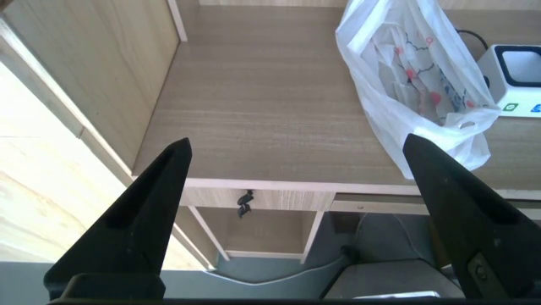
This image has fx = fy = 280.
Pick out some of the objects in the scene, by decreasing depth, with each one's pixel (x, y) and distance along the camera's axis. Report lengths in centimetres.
white plastic bag: [411, 70]; 53.1 cm
white electronic device: [511, 73]; 45.9 cm

